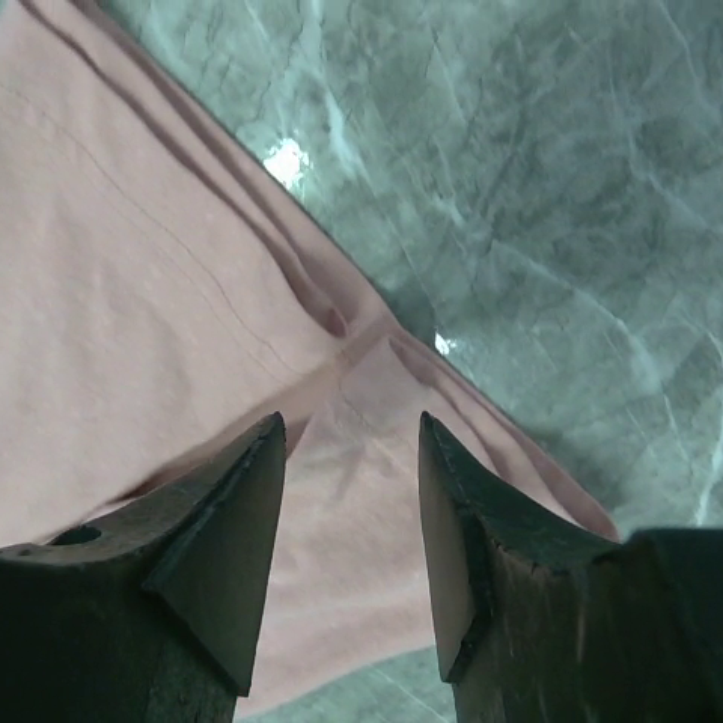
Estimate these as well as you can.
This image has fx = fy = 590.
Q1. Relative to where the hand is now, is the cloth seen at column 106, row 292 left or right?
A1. left

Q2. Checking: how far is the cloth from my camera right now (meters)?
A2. about 0.183 m

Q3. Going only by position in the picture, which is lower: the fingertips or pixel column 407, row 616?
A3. pixel column 407, row 616

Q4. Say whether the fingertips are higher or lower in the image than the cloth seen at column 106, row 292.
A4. lower

